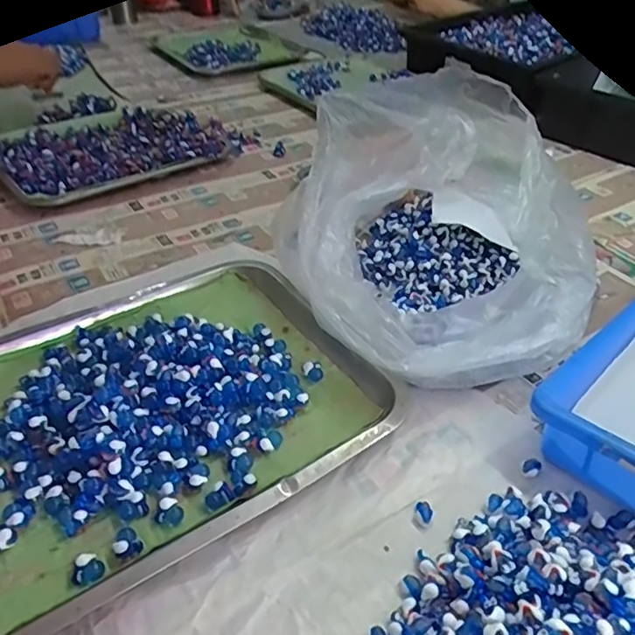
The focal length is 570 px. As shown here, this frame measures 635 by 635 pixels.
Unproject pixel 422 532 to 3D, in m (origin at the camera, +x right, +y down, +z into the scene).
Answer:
(0.070, 0.143, 0.381)

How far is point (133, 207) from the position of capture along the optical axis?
0.712 metres

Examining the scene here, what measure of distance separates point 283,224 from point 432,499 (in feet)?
0.953

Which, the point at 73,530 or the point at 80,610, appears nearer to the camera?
the point at 80,610

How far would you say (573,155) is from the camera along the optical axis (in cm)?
83.3

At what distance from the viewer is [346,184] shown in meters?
0.546

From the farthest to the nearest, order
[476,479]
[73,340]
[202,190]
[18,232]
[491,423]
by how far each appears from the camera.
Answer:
[202,190] → [18,232] → [73,340] → [491,423] → [476,479]

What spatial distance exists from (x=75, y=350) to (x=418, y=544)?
0.322 metres

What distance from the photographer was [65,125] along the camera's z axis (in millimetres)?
855

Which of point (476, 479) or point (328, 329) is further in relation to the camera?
point (328, 329)

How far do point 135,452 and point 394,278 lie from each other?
310 mm

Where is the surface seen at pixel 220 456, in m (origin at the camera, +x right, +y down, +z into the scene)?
(-0.071, 0.101, 0.418)

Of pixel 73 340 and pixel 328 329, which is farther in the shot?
pixel 73 340

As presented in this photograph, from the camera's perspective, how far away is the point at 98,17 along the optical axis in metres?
1.281

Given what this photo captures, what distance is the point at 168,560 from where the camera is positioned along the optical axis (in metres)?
0.344

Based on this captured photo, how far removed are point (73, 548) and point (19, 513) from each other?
1.68 inches

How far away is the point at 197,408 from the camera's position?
436 millimetres

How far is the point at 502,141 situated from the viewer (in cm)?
57.9

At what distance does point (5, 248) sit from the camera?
2.237 feet

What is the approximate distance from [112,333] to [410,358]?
26.5 centimetres

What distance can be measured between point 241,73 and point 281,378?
2.856ft

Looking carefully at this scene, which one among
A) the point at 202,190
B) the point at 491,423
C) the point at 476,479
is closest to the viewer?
the point at 476,479

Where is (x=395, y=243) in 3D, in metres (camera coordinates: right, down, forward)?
(0.084, -0.079, 0.610)
